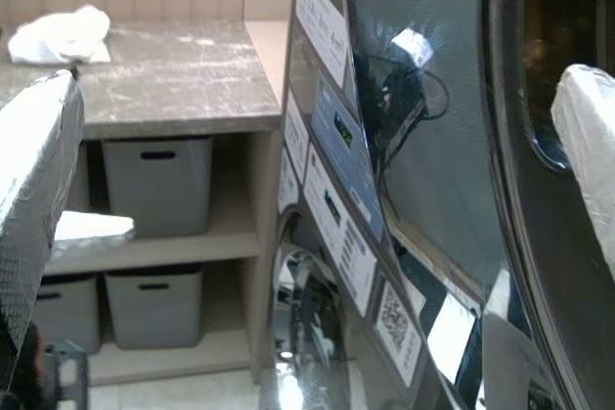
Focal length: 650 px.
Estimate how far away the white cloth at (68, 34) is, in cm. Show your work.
Actual size ≈ 21.7 cm
Endpoints: (10, 37), (107, 33)
Apparent size = √((107 - 10)² + (37 - 33)²) = 97 px
Depth = focal length × actual size / apparent size = 650 × 21.7 / 97 = 145.4 cm
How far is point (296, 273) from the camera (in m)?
1.217
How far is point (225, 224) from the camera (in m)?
1.650
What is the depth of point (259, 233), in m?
1.568
